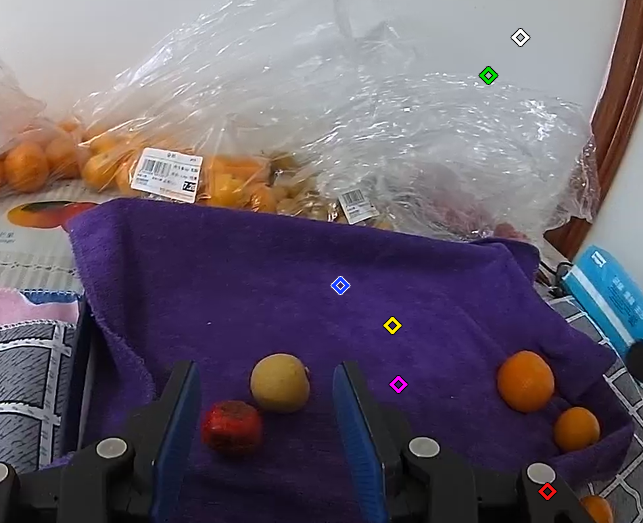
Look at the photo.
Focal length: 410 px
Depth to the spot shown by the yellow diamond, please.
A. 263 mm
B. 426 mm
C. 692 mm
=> A.
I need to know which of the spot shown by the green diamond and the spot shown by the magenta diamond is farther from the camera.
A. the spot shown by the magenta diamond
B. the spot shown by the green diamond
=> B.
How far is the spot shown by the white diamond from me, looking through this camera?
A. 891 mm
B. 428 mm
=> B.
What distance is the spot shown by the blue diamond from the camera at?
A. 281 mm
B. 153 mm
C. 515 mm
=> A.
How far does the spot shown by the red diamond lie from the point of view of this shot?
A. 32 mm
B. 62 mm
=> B.
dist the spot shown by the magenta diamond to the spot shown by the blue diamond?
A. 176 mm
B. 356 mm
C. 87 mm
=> C.
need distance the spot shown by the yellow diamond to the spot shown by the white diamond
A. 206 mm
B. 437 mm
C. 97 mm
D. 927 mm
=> B.
